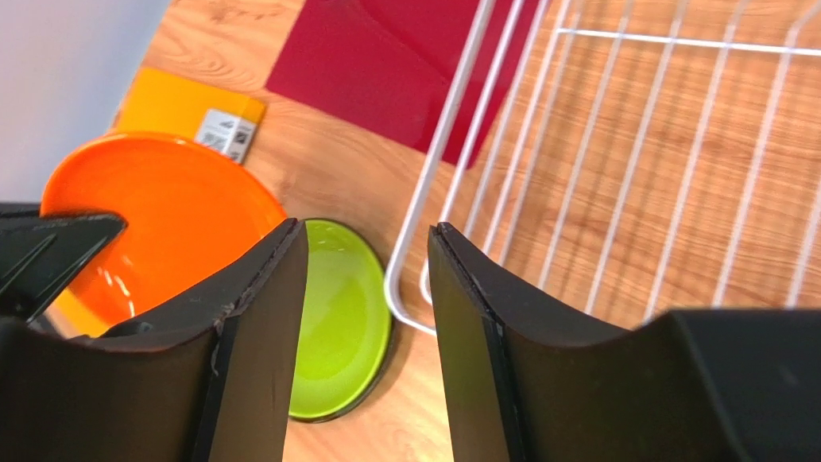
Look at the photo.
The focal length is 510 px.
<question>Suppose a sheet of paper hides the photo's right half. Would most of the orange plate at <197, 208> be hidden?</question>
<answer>no</answer>
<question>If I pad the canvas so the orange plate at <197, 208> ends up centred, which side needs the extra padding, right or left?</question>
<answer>left</answer>
